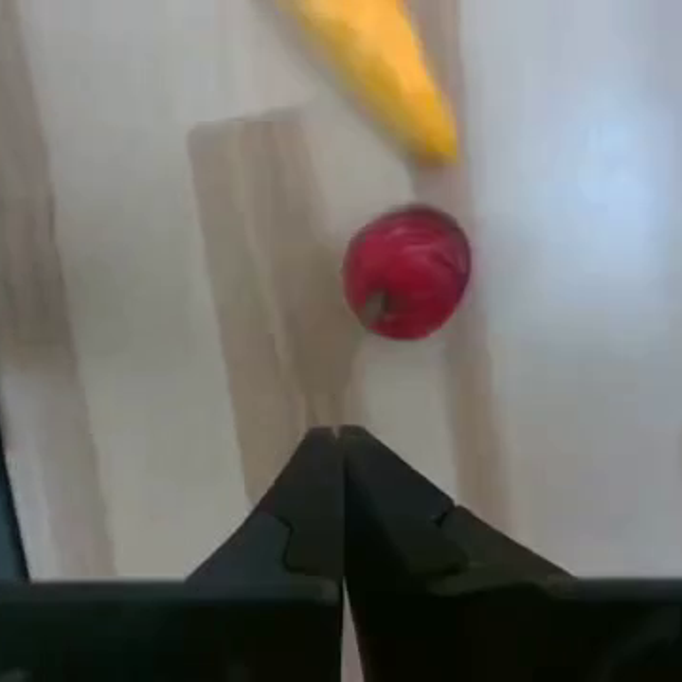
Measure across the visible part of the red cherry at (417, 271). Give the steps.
Actual size ≈ 2.2 cm
Endpoints: (343, 271), (468, 271)
Size in the image = 468 - 343 = 125 px
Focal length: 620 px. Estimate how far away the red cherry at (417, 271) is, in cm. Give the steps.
Distance = focal length · actual size / size in the image = 620 · 2.2 / 125 = 10.9 cm
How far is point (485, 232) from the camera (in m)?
0.119
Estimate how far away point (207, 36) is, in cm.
12.3
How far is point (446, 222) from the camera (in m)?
0.115
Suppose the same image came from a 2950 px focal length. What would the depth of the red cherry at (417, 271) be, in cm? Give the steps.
Distance = focal length · actual size / size in the image = 2950 · 2.2 / 125 = 51.9 cm
